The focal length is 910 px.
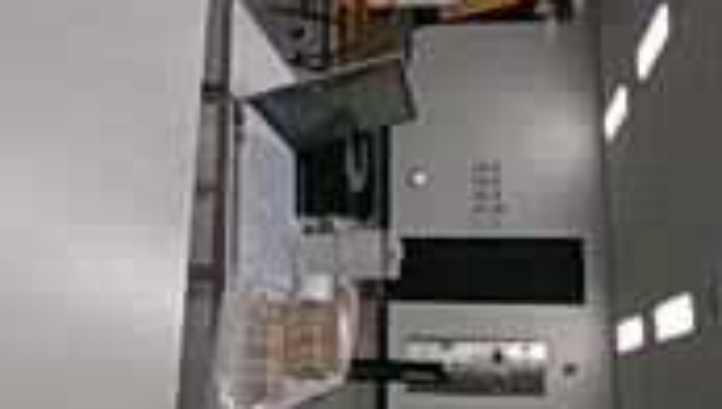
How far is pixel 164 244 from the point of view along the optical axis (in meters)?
0.612

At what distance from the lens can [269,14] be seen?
4.651 metres

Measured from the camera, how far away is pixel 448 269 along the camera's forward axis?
33.593 feet

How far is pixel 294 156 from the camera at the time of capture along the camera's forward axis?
1623mm

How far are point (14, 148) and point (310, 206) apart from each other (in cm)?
144.9

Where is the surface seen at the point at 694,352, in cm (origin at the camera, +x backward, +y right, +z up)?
(-720.8, 252.0, -111.1)

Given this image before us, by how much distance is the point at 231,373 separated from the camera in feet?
3.874

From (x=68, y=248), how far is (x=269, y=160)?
3.230 feet

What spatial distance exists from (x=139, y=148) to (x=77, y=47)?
11.6 centimetres

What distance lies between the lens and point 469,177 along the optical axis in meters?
10.209

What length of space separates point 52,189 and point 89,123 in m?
0.064

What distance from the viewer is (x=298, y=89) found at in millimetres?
1308

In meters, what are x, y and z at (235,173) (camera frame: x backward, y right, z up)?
(-1.222, -0.172, 0.043)

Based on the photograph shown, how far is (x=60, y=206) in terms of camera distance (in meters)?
0.431

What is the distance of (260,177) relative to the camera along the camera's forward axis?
1.361 m

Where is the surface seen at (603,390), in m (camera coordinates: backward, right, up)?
(-10.108, 2.559, -1.965)
